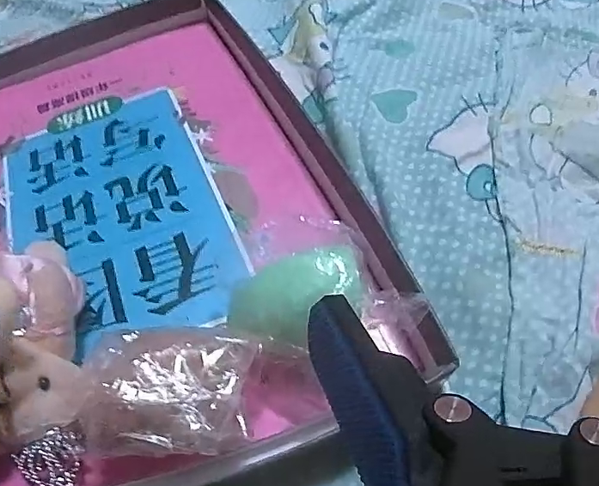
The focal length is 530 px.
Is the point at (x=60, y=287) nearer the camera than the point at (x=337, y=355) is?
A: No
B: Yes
A
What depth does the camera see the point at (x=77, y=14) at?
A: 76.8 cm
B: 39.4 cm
B
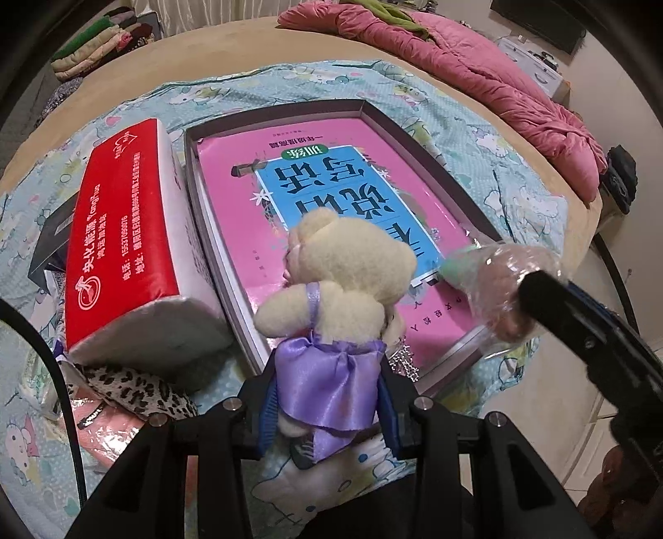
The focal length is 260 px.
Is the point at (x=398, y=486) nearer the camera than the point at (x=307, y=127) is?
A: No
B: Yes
B
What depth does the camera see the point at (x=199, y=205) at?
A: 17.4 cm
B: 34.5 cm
A
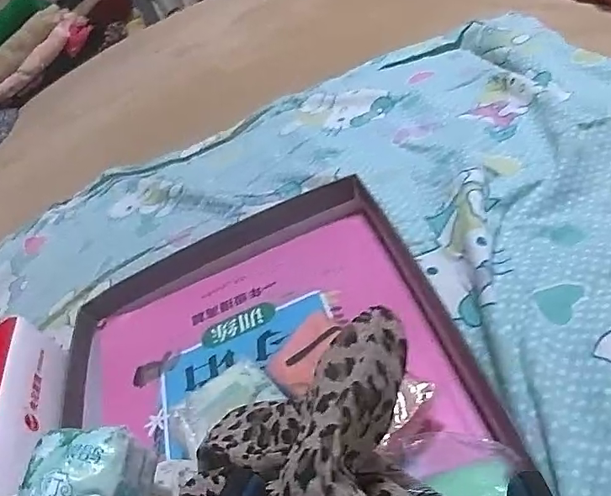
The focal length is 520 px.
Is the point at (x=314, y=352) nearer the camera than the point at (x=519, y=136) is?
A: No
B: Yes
B
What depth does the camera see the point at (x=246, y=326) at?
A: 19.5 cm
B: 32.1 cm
B
